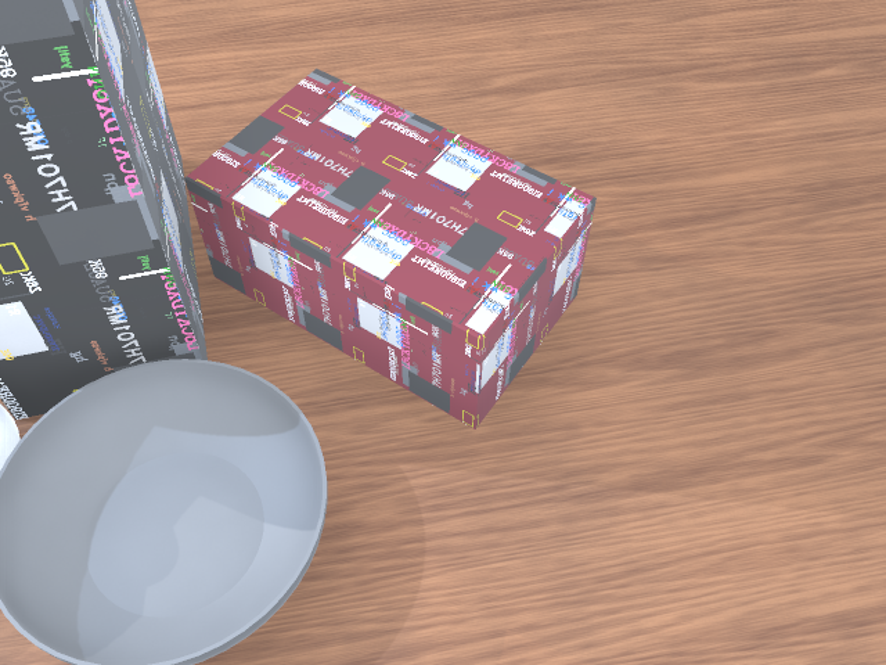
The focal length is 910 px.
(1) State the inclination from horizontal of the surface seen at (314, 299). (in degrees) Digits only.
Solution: 90
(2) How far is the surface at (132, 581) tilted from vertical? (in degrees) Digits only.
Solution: 90
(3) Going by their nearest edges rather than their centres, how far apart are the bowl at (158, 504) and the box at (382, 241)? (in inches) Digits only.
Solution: 1.6
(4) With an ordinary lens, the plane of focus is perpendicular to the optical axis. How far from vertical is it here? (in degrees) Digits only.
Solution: 54
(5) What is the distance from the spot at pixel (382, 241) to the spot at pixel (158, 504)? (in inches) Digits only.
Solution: 4.9
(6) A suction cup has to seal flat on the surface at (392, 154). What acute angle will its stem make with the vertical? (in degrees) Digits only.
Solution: 0
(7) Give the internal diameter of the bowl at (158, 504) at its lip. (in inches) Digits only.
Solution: 4.3
